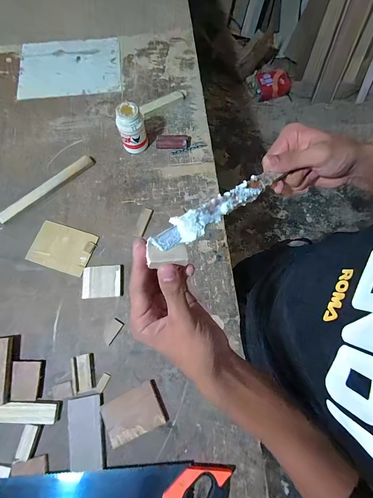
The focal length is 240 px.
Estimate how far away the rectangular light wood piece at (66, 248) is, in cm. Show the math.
Edges: (34, 238), (90, 257)
Physical size ≈ 16.7 cm
Size in the image = √((90 − 34)² + (257 − 238)²) = 59 px
Depth = focal length × physical size ÷ size in the image = 240 × 16.7 ÷ 59 = 67.9 cm
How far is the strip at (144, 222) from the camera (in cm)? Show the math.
Edges: (148, 208), (137, 237)
Physical size ≈ 9.0 cm
Size in the image = √((148 − 137)² + (237 − 208)²) = 31 px
Depth = focal length × physical size ÷ size in the image = 240 × 9.0 ÷ 31 = 69.7 cm
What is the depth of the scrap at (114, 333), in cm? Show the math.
Edges: (121, 321), (105, 344)
Physical size ≈ 7.1 cm
Size in the image = √((121 − 105)² + (344 − 321)²) = 28 px
Depth = focal length × physical size ÷ size in the image = 240 × 7.1 ÷ 28 = 60.9 cm
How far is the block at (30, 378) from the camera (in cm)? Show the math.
Edges: (27, 360), (27, 401)
Physical size ≈ 9.9 cm
Size in the image = 401 − 360 = 41 px
Depth = focal length × physical size ÷ size in the image = 240 × 9.9 ÷ 41 = 58.0 cm
